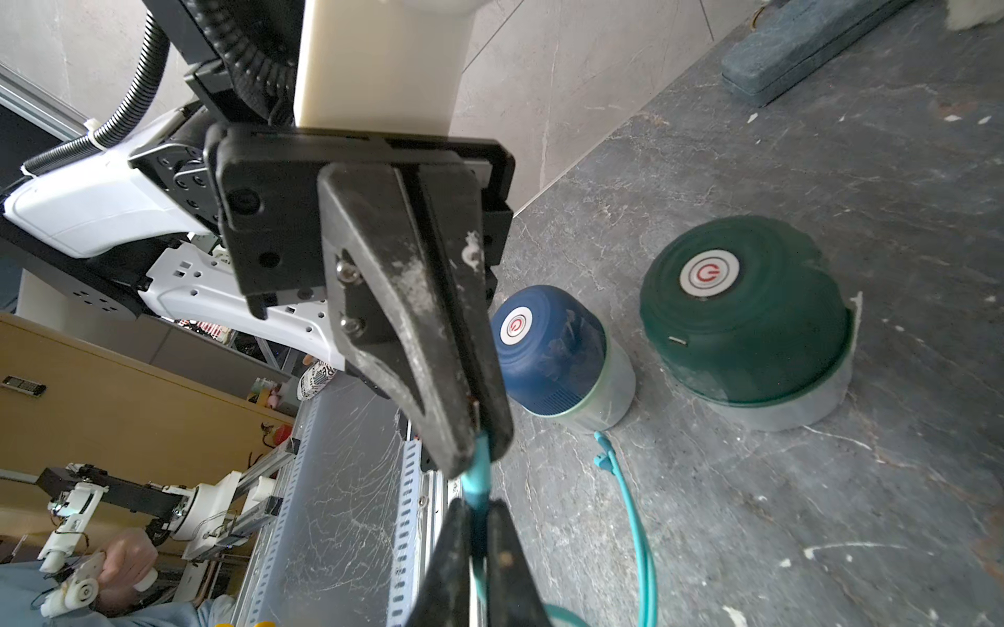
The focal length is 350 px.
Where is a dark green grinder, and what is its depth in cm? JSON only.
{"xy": [744, 310], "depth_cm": 16.0}
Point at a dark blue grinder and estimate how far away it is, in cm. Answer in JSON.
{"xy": [548, 348], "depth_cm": 23.5}
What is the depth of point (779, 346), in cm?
15.9
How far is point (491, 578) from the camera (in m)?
0.066
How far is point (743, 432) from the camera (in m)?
0.230
